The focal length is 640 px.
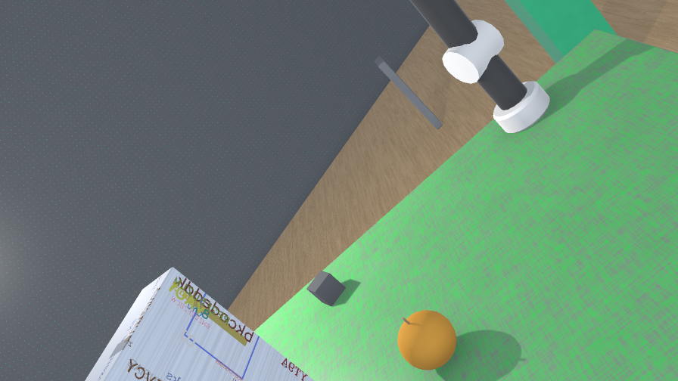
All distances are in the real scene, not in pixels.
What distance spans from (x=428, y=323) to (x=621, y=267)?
0.642ft

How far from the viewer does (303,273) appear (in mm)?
2913

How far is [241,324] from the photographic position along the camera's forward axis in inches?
27.30

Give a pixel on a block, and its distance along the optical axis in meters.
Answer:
(326, 288), 0.977 meters

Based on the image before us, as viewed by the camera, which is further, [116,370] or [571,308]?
[571,308]

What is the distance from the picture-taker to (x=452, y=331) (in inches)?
26.44

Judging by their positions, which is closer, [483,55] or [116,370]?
[116,370]

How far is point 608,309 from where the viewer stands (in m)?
0.570

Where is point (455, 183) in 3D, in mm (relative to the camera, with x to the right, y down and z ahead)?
(176, -11, 965)

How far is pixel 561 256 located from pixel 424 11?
38.6 centimetres

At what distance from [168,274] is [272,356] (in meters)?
0.148

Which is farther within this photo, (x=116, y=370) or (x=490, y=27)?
(x=490, y=27)

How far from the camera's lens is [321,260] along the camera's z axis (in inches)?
112.67

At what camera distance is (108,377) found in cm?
55.4

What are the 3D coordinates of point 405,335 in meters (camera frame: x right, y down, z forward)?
(0.070, 0.152, 0.671)

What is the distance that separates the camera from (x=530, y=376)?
0.583 metres

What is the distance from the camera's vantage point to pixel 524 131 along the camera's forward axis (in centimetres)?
91.8

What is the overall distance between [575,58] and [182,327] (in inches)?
27.31
